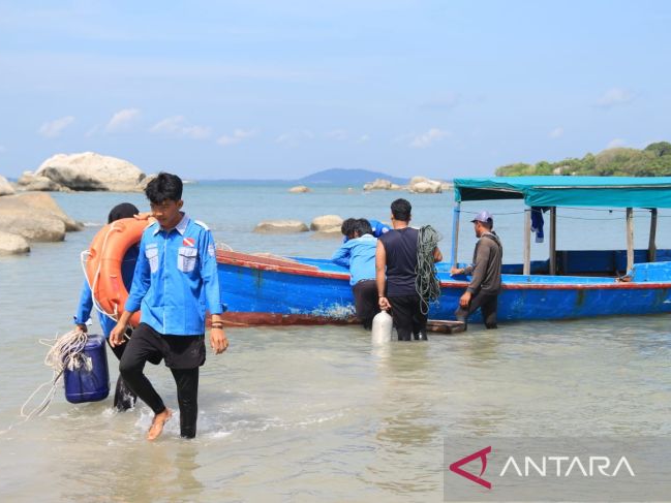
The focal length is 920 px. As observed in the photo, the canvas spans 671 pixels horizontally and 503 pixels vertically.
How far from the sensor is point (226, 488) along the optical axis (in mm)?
5827

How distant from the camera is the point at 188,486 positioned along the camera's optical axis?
19.1ft

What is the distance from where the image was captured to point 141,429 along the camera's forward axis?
23.2 feet

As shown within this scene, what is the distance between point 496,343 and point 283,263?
136 inches

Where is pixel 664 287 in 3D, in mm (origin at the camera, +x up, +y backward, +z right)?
(-528, -13535, 4798)

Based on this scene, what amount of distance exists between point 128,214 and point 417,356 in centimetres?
412

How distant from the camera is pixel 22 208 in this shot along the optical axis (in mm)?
29662

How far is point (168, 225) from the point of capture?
6.06 m

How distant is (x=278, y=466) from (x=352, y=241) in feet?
19.8

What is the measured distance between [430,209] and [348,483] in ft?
204

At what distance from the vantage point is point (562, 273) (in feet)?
50.8

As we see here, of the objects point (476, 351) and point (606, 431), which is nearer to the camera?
point (606, 431)

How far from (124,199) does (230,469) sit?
74.6 meters

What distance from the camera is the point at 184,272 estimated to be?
6.07 metres

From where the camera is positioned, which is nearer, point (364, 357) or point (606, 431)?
point (606, 431)

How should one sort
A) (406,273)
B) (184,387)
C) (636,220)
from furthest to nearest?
(636,220) → (406,273) → (184,387)

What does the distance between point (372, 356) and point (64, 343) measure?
409cm

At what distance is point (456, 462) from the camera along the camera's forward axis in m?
6.31

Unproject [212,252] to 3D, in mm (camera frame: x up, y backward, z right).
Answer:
(-7, -6135, -817)

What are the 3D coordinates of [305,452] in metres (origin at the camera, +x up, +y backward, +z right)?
(-1.43, -6.58, -0.21)

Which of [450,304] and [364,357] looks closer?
[364,357]

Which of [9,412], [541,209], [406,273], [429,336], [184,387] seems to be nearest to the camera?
[184,387]

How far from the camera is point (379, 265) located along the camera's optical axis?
9.78 m
